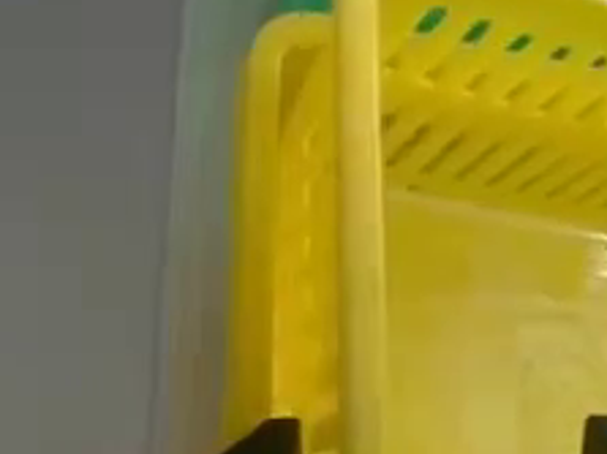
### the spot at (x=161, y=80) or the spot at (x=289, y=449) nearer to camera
Should be the spot at (x=289, y=449).

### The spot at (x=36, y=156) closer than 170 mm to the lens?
No

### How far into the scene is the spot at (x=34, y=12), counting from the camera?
I'd estimate 357 mm.

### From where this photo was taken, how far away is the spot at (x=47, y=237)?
About 332 mm from the camera.

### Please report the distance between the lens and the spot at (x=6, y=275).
Roughly 323 mm from the viewpoint.

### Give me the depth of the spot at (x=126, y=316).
It's about 331 mm away.

